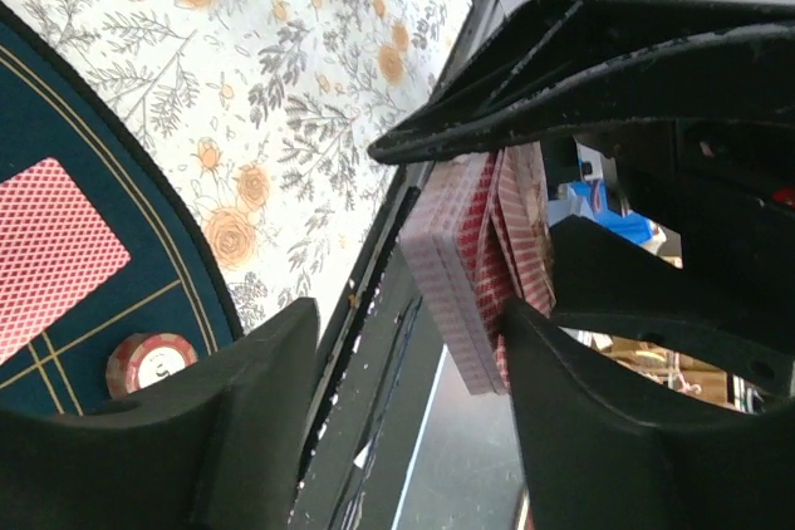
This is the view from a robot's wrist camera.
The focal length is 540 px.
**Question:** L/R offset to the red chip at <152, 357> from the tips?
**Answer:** left by 5.3 inches

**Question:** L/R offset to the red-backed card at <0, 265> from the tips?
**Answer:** left by 7.2 inches

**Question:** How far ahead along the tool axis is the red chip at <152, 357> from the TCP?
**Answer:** roughly 1.8 inches

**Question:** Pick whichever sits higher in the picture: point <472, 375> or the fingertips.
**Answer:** the fingertips

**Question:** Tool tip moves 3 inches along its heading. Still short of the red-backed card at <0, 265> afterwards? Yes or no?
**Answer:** no

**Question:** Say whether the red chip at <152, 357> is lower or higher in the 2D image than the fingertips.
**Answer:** lower

